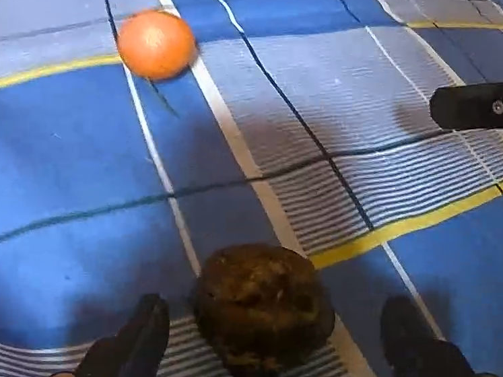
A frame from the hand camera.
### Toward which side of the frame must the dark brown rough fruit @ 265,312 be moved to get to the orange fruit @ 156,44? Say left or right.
Left.

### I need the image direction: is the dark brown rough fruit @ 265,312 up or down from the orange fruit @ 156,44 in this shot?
Down.

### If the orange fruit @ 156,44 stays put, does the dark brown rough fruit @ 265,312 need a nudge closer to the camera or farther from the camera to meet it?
Farther.

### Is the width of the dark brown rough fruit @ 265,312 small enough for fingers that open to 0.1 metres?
Yep.

